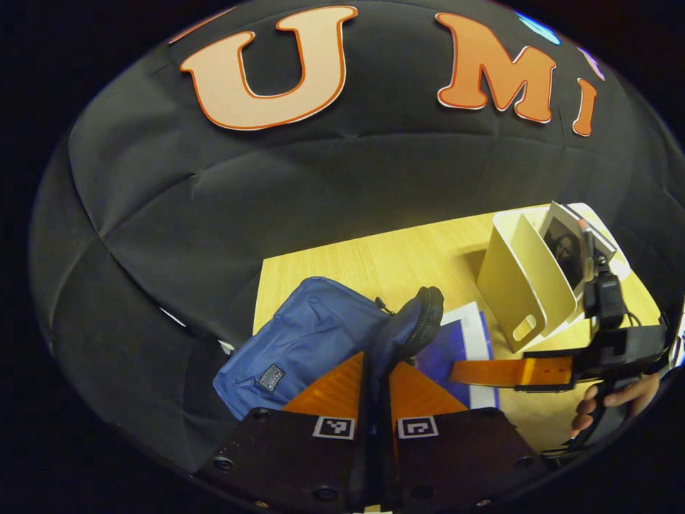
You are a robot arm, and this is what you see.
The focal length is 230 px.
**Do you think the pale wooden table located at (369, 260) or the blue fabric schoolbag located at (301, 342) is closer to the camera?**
The blue fabric schoolbag

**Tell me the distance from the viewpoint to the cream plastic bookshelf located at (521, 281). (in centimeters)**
28.6 centimeters

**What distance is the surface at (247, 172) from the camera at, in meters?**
0.432 meters

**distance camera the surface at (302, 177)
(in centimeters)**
46.8 centimeters

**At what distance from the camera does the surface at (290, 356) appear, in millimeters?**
322 millimeters

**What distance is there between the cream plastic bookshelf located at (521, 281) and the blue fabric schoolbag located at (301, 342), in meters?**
0.379 meters

